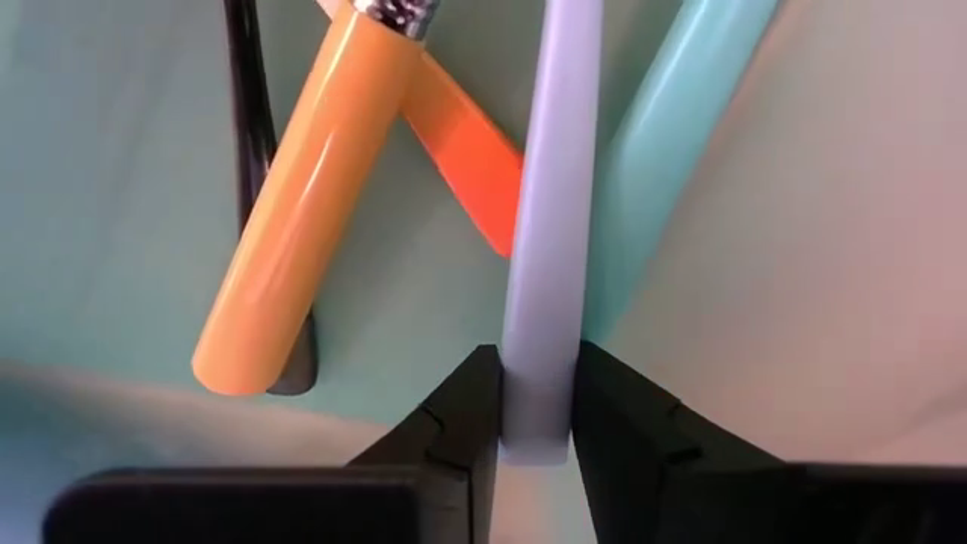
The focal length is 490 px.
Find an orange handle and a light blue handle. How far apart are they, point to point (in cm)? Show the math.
Orange handle: pixel (348, 106), depth ~ 7.8 cm
Light blue handle: pixel (686, 89), depth ~ 8.2 cm
Gap across the image ~ 5.6 cm
Depth gap = 8.2 - 7.8 = 0.4 cm
Total distance = sqrt(gap across the image**2 + depth gap**2) = sqrt(5.6**2 + 0.4**2) = 5.6 cm
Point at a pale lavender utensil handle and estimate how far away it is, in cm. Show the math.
Position in the image: (549, 262)
Edges: (517, 226), (586, 234)
Span in pixels = sqrt((586 - 517)**2 + (234 - 226)**2) = 69 px
Actual span ~ 1.2 cm
Depth = focal length * actual span / span in pixels = 490 * 1.2 / 69 = 8.5 cm
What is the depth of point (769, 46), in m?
0.083
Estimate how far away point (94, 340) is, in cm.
12.4
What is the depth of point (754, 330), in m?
0.123
